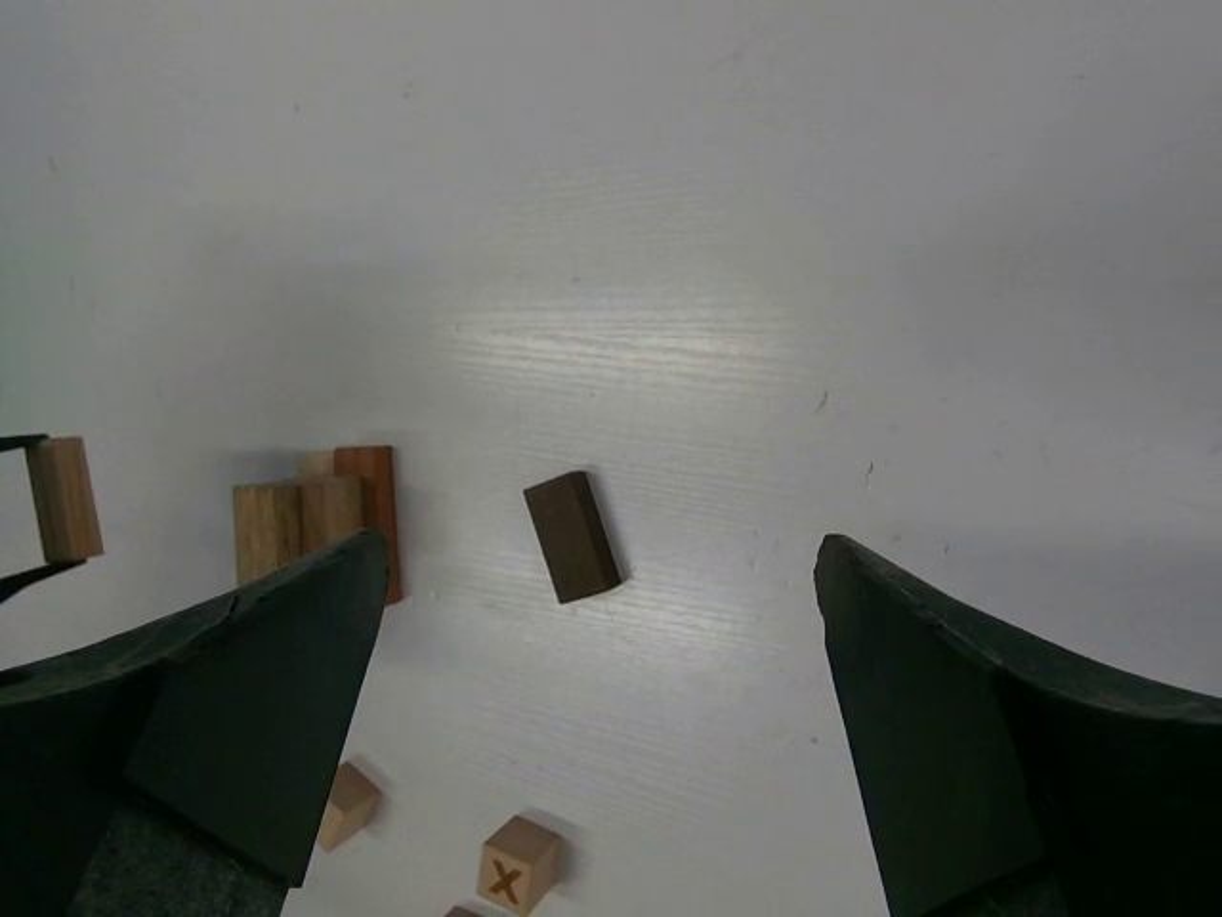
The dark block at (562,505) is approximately three centimetres in width.
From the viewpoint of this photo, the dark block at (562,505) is thirty-seven centimetres away.
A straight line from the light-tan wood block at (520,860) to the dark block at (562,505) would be eighteen centimetres long.
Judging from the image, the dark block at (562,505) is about six centimetres long.
